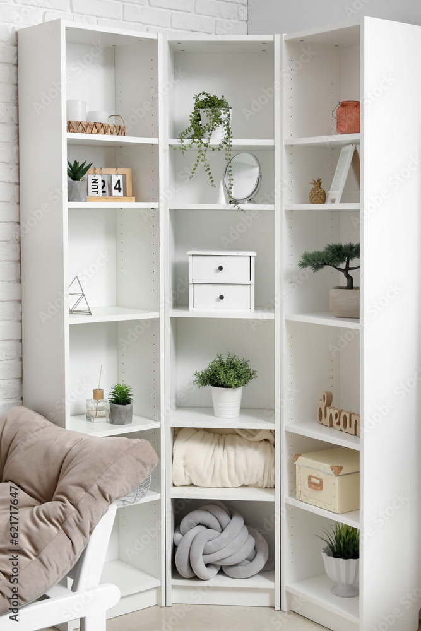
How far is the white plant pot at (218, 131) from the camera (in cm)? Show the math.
Endpoints: (210, 109), (210, 143)
Physical span ≈ 12.9 cm
Span in pixels = 143 - 109 = 34 px
Focal length ≈ 620 px
Depth = focal length · physical span / span in pixels = 620 · 12.9 / 34 = 235.2 cm
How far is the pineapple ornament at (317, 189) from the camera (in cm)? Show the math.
Endpoints: (318, 177), (319, 204)
Physical span ≈ 9.7 cm
Span in pixels = √((319 - 318)² + (204 - 177)²) = 27 px
Depth = focal length · physical span / span in pixels = 620 · 9.7 / 27 = 222.7 cm
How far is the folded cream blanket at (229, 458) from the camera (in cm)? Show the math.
Endpoints: (172, 457), (274, 458)
Physical span ≈ 39.7 cm
Span in pixels = √((274 - 172)² + (458 - 457)²) = 102 px
Depth = focal length · physical span / span in pixels = 620 · 39.7 / 102 = 241.3 cm
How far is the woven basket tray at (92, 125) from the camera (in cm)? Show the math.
Endpoints: (66, 125), (125, 125)
Physical span ≈ 20.8 cm
Span in pixels = 125 - 66 = 59 px
Depth = focal length · physical span / span in pixels = 620 · 20.8 / 59 = 218.6 cm
